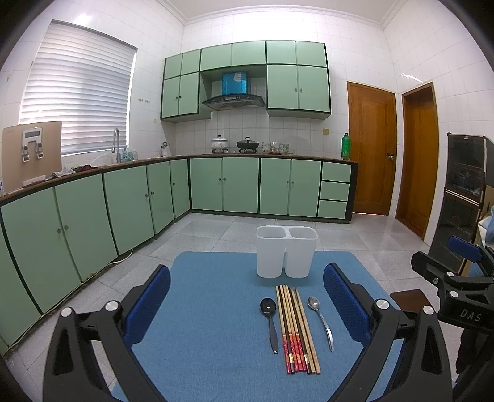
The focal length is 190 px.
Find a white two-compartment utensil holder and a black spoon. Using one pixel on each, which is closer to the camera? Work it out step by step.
White two-compartment utensil holder: at (275, 240), depth ≈ 43.2 cm
Black spoon: at (268, 306), depth ≈ 36.5 cm
Comparison: 36.5 < 43.2
Closer to the camera: black spoon
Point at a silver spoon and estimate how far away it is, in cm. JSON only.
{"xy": [312, 303], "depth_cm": 36.9}
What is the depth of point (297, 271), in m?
0.465
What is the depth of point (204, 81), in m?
2.227
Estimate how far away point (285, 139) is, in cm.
253.9
